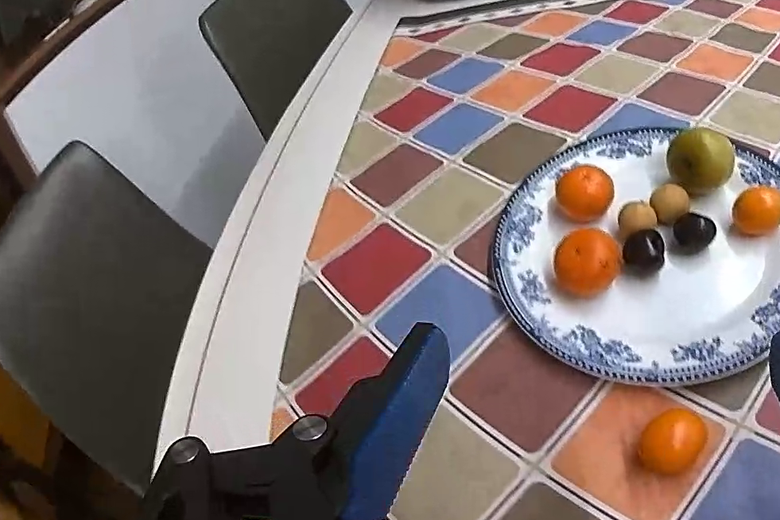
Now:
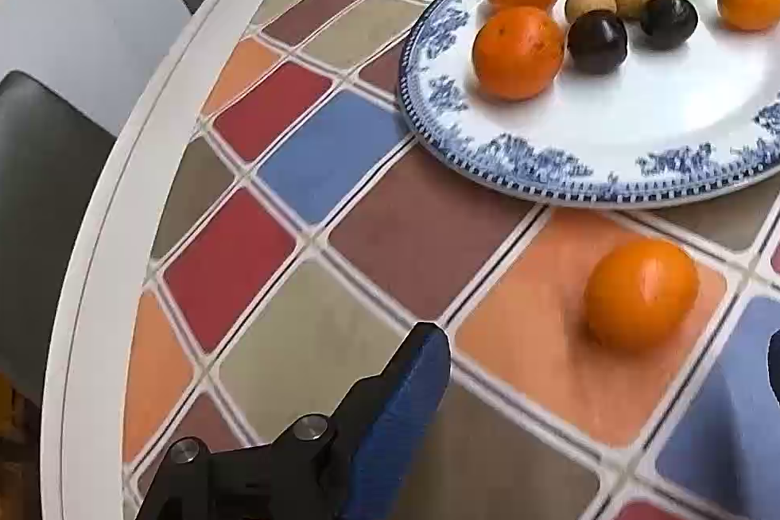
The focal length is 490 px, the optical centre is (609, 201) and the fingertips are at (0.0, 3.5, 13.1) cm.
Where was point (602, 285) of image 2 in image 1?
[650, 438]
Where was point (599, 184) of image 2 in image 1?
[646, 368]
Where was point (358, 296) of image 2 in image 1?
[479, 433]
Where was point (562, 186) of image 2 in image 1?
[622, 369]
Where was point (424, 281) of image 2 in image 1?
[525, 425]
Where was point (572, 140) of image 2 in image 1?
[627, 333]
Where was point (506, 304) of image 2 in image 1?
[584, 443]
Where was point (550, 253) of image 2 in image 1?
[613, 412]
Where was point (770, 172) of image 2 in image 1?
[758, 359]
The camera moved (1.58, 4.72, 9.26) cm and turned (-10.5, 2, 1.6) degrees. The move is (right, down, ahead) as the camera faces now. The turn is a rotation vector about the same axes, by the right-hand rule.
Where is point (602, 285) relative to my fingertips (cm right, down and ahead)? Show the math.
Same point in image 1: (650, 438)
Lens distortion: too large to triangulate
Depth: about 13.5 cm
Right of the camera = (x - centre x) * depth / focal length = (602 - 609) * 13.5 / 490 = -0.2 cm
Down from the camera = (y - centre y) * depth / focal length = (285 - 201) * 13.5 / 490 = 2.3 cm
From the fingertips = (right, down, depth) - fingertips = (-0.2, 2.3, 13.5) - (0.0, 3.5, 13.1) = (-0.2, -1.2, 0.4) cm
Would closing now pinch that exact spot? maybe
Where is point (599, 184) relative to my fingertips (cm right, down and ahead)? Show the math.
Same point in image 1: (646, 368)
Lens distortion: too large to triangulate
Depth: about 17.0 cm
Right of the camera = (x - centre x) * depth / focal length = (599 - 609) * 17.0 / 490 = -0.3 cm
Down from the camera = (y - centre y) * depth / focal length = (184 - 201) * 17.0 / 490 = -0.6 cm
From the fingertips = (right, down, depth) - fingertips = (-0.3, -0.6, 17.0) - (0.0, 3.5, 13.1) = (-0.3, -4.1, 3.9) cm
Would closing now pinch that exact spot? no
